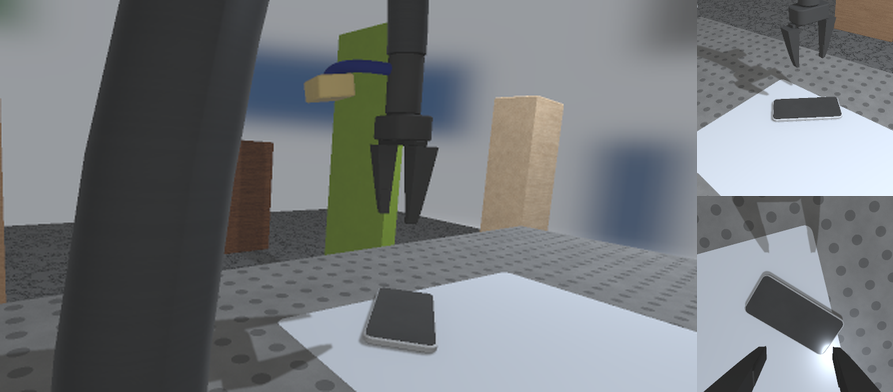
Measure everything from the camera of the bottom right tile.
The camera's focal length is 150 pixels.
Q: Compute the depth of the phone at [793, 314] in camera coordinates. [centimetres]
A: Maybe 25.8 centimetres.
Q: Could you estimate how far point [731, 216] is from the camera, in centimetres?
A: Approximately 23.6 centimetres.
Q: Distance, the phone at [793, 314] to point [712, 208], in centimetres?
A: About 21.1 centimetres, straight-line.
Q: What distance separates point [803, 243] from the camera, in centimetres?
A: Its depth is about 23.5 centimetres.
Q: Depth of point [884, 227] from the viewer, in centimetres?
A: Roughly 21.6 centimetres from the viewpoint.
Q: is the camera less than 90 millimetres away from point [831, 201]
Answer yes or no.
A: no
